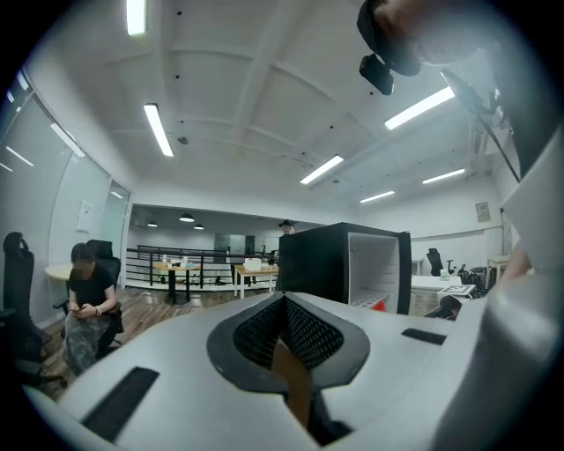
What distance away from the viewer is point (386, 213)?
15.094ft

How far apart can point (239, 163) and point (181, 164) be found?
165.5cm

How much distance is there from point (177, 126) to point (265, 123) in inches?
80.17

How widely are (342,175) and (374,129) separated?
1.879m

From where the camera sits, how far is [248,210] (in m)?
3.754

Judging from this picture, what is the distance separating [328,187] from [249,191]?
2911mm

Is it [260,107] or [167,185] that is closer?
[260,107]

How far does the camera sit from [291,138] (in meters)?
2.847

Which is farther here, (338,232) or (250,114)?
(250,114)

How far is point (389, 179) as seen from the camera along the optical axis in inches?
146.70

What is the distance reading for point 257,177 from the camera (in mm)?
3935

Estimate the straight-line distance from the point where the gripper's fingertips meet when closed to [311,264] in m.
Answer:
0.297

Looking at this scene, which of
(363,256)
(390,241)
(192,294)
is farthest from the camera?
(192,294)

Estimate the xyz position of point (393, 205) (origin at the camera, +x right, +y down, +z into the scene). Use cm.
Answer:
(446.2, -92.5, 439.5)

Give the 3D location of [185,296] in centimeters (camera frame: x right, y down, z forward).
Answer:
(-217.8, 153.2, 242.7)

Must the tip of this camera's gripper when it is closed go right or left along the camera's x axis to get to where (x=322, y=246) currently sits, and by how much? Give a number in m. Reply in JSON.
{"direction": "right", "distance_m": 0.102}

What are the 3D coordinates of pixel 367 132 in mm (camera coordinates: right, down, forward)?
(1917, -2177, 2320)

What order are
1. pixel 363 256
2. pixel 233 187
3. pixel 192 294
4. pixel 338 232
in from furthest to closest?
1. pixel 233 187
2. pixel 192 294
3. pixel 363 256
4. pixel 338 232

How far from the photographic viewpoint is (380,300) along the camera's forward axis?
0.415 m

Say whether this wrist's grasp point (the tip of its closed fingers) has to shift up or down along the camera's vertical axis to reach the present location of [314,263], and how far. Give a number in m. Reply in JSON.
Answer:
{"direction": "down", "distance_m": 0.050}

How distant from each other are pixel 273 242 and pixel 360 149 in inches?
202.93

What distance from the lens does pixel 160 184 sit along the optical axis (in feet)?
8.799

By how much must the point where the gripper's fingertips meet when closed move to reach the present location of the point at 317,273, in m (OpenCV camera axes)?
(0.093, 0.074, 0.251)

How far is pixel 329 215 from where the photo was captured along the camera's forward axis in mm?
5199

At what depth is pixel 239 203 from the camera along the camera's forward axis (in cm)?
365.5

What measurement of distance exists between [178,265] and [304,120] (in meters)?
3.933
